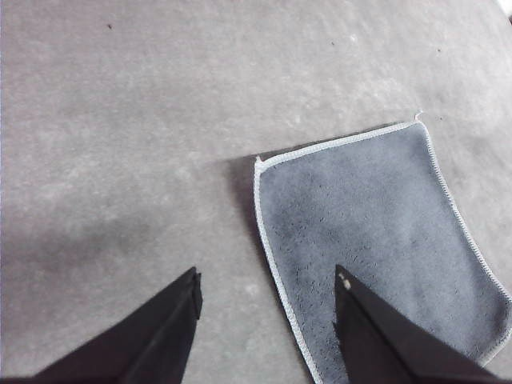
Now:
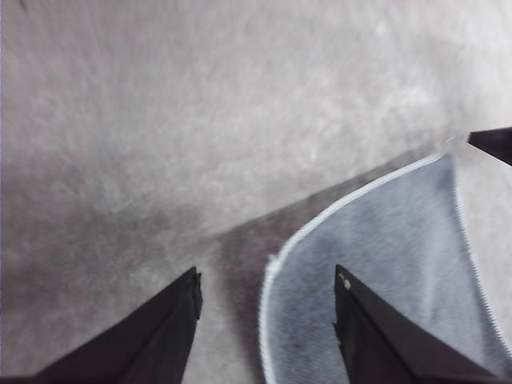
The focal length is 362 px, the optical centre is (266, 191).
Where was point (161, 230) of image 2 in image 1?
[191, 151]
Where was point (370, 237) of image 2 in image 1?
[348, 177]
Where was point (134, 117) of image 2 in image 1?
[172, 87]
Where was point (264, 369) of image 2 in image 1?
[263, 245]
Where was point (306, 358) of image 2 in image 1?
[296, 245]
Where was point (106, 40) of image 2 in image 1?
[155, 46]
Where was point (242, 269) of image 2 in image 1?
[246, 182]
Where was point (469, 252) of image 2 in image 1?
[450, 203]
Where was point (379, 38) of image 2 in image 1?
[352, 44]
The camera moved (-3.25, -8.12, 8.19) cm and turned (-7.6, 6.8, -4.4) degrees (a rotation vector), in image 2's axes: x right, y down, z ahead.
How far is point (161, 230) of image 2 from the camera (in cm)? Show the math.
In image 1: (191, 151)
Lens distortion: small
Corrected for the turn = (191, 151) rotated by (7.6, -6.8, 4.4) degrees = (148, 91)
Disparity in y = 91 - 230 = -139 px
Pixels from centre = 91 - 191 = -100 px
Depth = (focal length * move down - pixels from centre * move ahead) / disparity = (362 * (-8.12) - (-100) * 8.19) / (-139) = (-2939.44 - (-819)) / (-139) = -2120.44 / (-139) = 15.3 cm
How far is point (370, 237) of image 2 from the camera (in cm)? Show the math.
In image 1: (348, 177)
Lens distortion: small
Corrected for the turn = (348, 177) rotated by (7.6, -6.8, 4.4) degrees = (307, 134)
Disparity in y = 134 - 237 = -103 px
Pixels from centre = 134 - 191 = -57 px
Depth = (focal length * move down - pixels from centre * move ahead) / disparity = (362 * (-8.12) - (-57) * 8.19) / (-103) = (-2939.44 - (-466.83)) / (-103) = -2472.61 / (-103) = 24.0 cm
